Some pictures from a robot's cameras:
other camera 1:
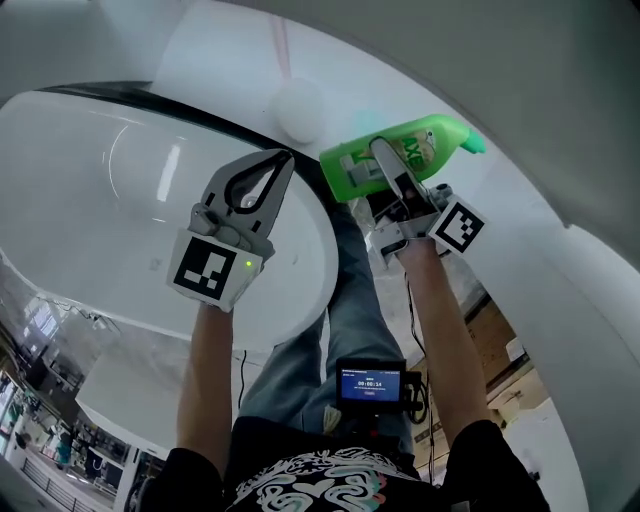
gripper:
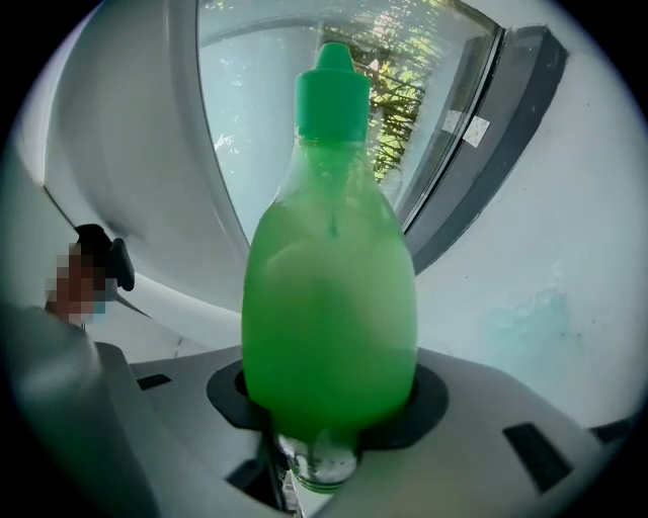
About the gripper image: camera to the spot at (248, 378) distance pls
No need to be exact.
55 millimeters.
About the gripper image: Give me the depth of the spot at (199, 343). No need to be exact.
446 millimeters.
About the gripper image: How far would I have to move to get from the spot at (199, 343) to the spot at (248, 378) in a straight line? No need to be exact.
651 millimeters.
